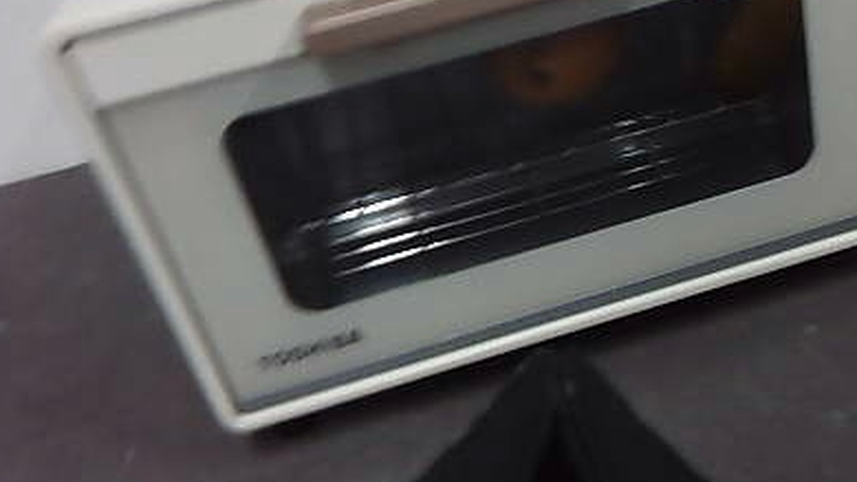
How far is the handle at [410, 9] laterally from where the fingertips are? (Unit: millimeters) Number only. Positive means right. -48
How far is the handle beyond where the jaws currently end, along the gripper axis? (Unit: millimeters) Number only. 217
